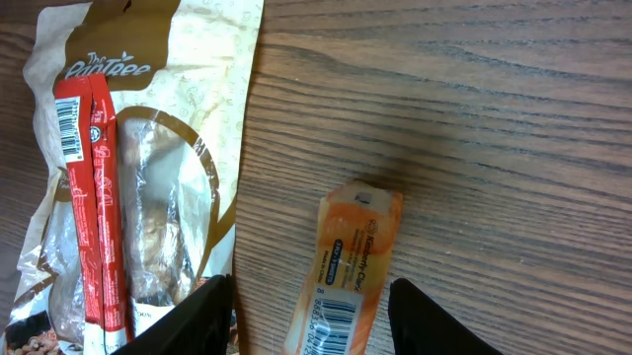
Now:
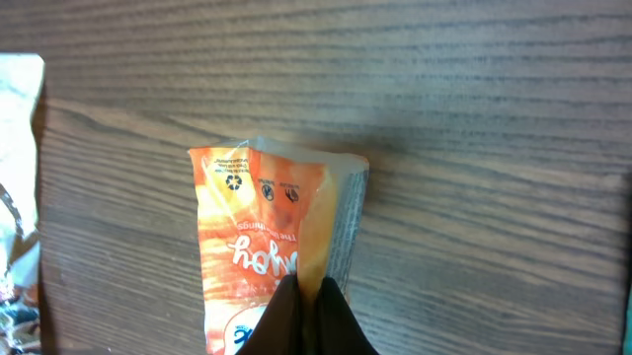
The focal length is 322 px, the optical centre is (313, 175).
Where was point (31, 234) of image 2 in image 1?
[227, 211]
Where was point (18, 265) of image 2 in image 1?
[215, 253]
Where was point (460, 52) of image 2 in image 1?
out of view
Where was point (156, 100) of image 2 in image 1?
[442, 24]
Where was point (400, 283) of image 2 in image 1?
out of view
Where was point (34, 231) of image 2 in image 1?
[230, 208]
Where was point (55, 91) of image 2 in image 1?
[278, 22]
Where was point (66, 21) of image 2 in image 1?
out of view
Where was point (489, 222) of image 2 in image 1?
out of view
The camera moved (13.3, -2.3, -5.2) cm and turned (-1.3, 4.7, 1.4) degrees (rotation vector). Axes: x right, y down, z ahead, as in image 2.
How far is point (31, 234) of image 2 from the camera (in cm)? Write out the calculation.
Match in image 1: (227, 211)
Lens distortion: small
Corrected for the turn = (227, 211) rotated by (1.3, -4.7, -1.4) degrees = (199, 207)
Shift in x = 199 - 31 = 168 px
Pixels from centre = 199 - 313 = -114 px
Depth = (focal length * move right - pixels from centre * move ahead) / shift = (322 * 13.3 - (-114) * (-5.2)) / 168 = (4282.6 - 592.8) / 168 = 3689.8 / 168 = 22.0 cm
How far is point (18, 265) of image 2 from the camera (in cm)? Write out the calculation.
Match in image 1: (215, 253)
Lens distortion: small
Corrected for the turn = (215, 253) rotated by (1.3, -4.7, -1.4) degrees = (188, 250)
Shift in x = 188 - 18 = 170 px
Pixels from centre = 188 - 313 = -125 px
Depth = (focal length * move right - pixels from centre * move ahead) / shift = (322 * 13.3 - (-125) * (-5.2)) / 170 = (4282.6 - 650) / 170 = 3632.6 / 170 = 21.4 cm
